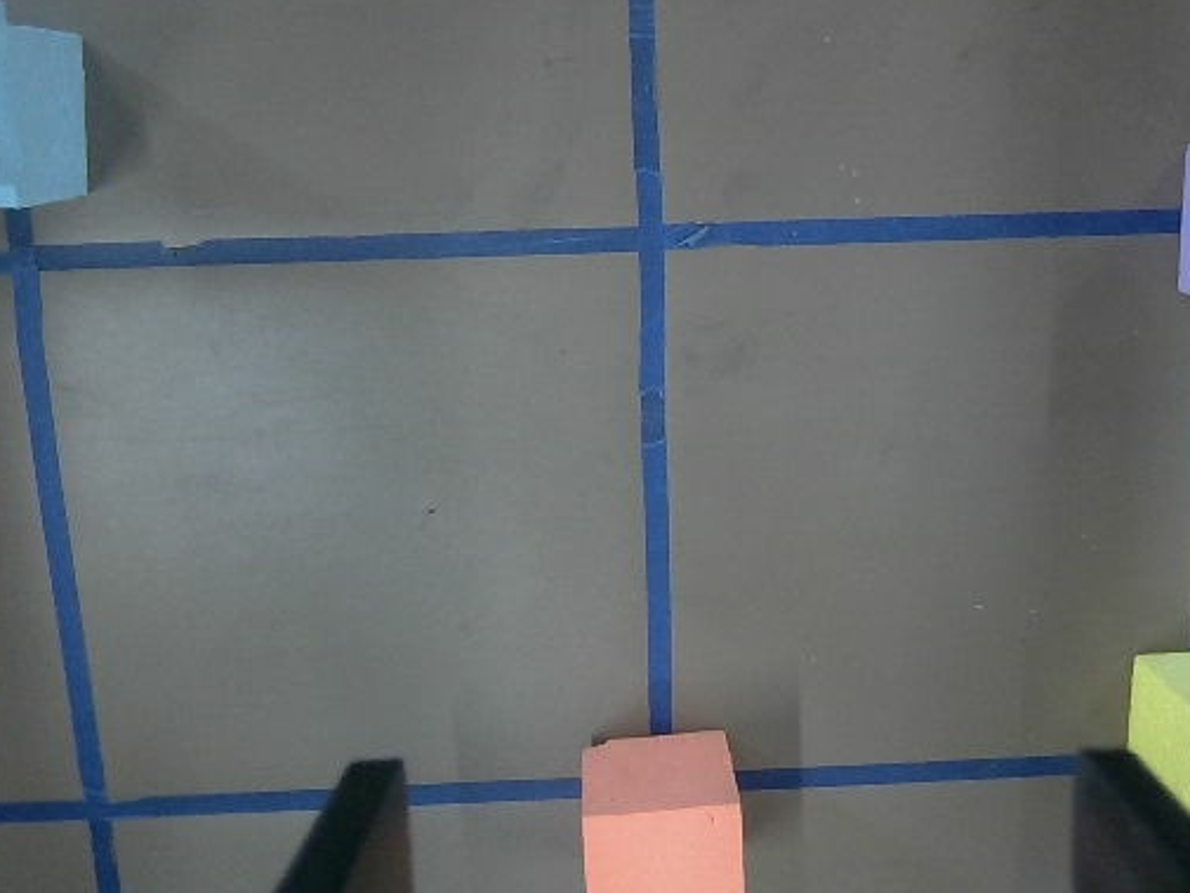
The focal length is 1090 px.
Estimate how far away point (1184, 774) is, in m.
0.43
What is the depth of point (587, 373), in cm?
44.1
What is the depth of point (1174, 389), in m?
0.45
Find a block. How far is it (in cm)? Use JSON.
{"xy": [660, 809], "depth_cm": 41.6}
